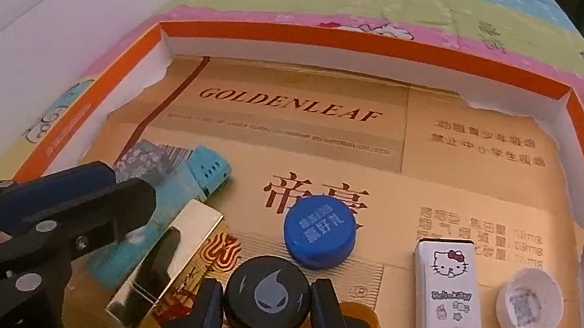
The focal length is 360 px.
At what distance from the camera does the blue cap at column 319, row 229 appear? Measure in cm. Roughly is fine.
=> Roughly 14 cm from the viewpoint.
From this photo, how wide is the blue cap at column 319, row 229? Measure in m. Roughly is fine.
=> About 0.03 m across.
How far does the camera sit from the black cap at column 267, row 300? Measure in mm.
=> I'd estimate 114 mm.
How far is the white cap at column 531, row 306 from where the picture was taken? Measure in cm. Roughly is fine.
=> Estimated at 11 cm.
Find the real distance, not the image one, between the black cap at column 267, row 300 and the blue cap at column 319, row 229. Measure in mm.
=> roughly 39 mm
